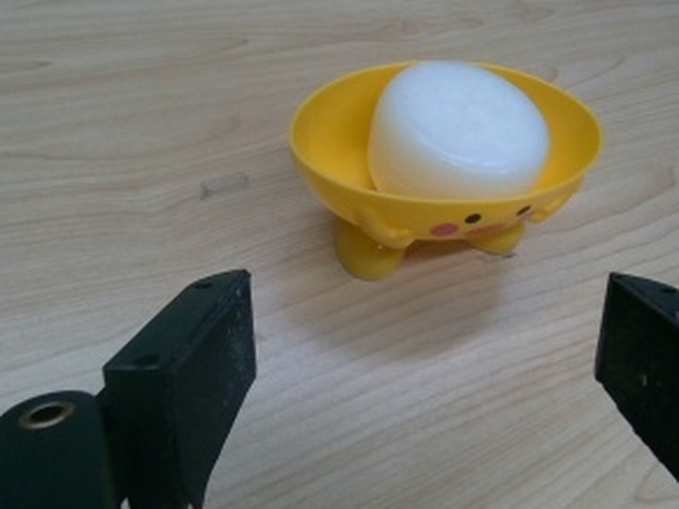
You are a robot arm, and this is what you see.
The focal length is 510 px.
Is the width of the white ball smaller than 0.1 m? Yes
To reach the small yellow dish at pixel (384, 221) in this image, which way should the white ball go vertically? Down
To sit in the horizontal centre of the image, should the white ball move right or left? Left
